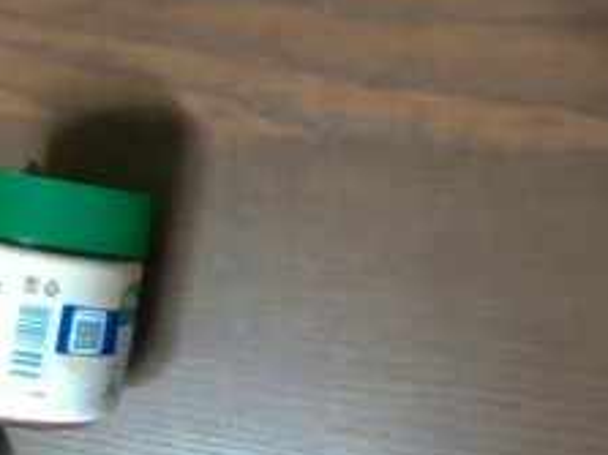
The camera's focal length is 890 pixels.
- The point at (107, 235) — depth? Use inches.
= 11.8
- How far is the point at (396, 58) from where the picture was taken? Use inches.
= 13.2
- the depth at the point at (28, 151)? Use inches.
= 14.2
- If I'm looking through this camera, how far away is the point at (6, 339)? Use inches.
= 11.3
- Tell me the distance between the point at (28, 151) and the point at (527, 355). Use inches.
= 8.3
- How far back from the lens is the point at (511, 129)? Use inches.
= 12.9
